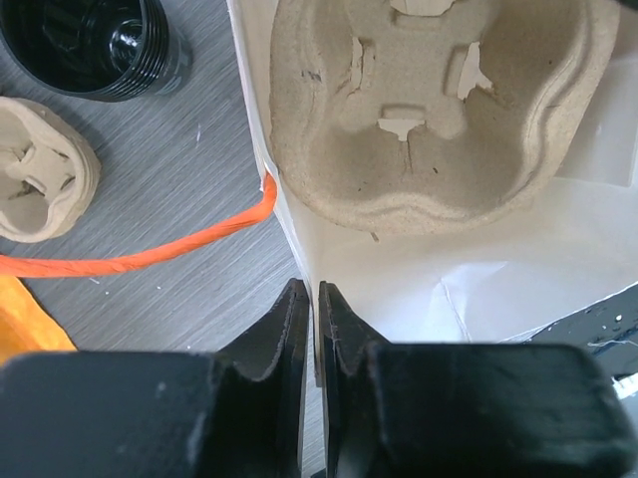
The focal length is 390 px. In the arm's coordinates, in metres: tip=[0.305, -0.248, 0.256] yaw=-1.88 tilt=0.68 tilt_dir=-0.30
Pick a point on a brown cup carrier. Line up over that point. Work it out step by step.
Brown cup carrier: pixel (50, 166)
Spot straight below the gripper: (316, 210)
Gap right in the image ≈ -0.243 m
Gap up in the image ≈ 0.043 m
Image right, in the arm's axes = (cos(yaw), sin(yaw)) = (cos(-1.88), sin(-1.88)) = (-0.304, -0.953)
Image up, in the arm's axes = (-sin(yaw), cos(yaw)) = (0.953, -0.304)
Move = gap right × image right + gap up × image up = -0.243 × (-0.304, -0.953) + 0.043 × (0.953, -0.304) = (0.115, 0.219) m
New position = tip + move = (0.305, -0.248) + (0.115, 0.219) = (0.420, -0.029) m
Length of the move = √(0.115² + 0.219²) = 0.247 m
Lined up already (within 0.02 m)? 0.247 ≥ 0.02, so no
